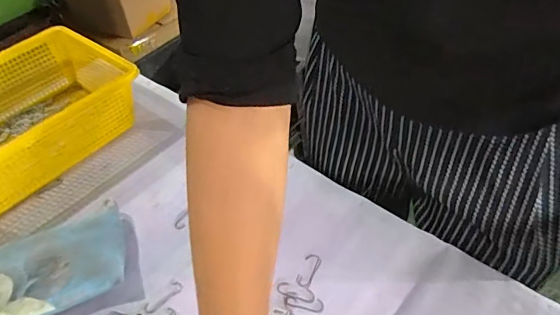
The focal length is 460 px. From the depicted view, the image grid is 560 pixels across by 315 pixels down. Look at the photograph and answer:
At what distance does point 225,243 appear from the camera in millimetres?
312

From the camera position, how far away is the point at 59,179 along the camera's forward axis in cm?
65.1

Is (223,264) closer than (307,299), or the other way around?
(223,264)

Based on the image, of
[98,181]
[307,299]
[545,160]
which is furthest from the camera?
[98,181]

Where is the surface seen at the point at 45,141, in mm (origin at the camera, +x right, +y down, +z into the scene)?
(-308, -21, 605)

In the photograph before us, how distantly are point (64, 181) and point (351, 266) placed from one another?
1.348ft

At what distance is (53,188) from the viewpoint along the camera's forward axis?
2.071 ft

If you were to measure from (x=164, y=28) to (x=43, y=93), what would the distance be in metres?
1.096

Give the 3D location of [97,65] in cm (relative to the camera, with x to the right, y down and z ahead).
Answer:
(-32.2, -16.2, 80.4)

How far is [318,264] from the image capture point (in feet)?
1.696

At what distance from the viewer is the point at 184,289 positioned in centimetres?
51.4

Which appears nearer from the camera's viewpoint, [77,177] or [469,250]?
[469,250]

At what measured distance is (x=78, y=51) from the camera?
30.69 inches

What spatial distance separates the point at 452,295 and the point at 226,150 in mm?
303

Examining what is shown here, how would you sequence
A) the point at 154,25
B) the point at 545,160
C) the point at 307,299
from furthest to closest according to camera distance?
the point at 154,25, the point at 307,299, the point at 545,160

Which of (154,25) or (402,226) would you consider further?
(154,25)

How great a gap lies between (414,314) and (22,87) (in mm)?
679

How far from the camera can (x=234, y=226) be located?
0.315m

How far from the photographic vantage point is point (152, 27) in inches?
68.90

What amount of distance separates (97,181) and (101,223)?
9.6 cm

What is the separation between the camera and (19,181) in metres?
0.610

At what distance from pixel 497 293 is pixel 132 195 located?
448 millimetres

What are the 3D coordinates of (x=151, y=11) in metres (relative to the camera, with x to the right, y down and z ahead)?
(-0.492, -0.560, 1.739)
